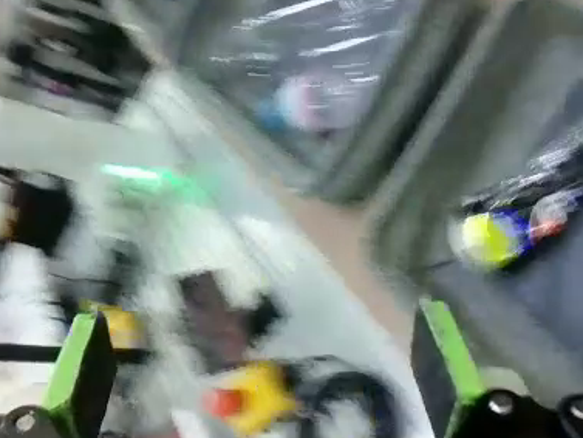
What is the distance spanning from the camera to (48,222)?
1761 millimetres

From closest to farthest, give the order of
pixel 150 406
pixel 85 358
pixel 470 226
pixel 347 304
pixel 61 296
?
pixel 85 358, pixel 470 226, pixel 347 304, pixel 150 406, pixel 61 296

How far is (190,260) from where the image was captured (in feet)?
2.907

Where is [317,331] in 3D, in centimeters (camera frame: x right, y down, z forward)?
(3.4, 14.1, 69.0)

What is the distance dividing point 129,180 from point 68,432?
0.861m

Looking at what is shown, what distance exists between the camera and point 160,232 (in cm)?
94.9

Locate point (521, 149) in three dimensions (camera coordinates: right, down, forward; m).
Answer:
(0.168, -0.048, 0.383)

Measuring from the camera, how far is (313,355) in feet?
2.270

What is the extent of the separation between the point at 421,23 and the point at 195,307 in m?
0.464

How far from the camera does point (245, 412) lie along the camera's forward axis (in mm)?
663

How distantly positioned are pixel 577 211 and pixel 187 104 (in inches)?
28.74

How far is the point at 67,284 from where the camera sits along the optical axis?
1.031m

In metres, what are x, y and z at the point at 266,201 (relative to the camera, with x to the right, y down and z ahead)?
(-0.034, -0.023, 0.779)

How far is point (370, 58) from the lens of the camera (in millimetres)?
499

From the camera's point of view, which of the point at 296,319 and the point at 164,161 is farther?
the point at 164,161

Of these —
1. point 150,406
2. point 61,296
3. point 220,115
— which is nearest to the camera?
point 220,115

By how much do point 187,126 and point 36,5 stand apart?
1.533m

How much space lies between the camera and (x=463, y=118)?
0.357 meters

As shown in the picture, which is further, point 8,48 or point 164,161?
point 8,48

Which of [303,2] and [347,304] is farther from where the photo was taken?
[347,304]

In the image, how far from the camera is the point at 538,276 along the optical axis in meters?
0.371

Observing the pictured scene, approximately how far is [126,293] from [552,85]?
0.818 meters

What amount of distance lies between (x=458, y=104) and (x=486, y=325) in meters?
0.159
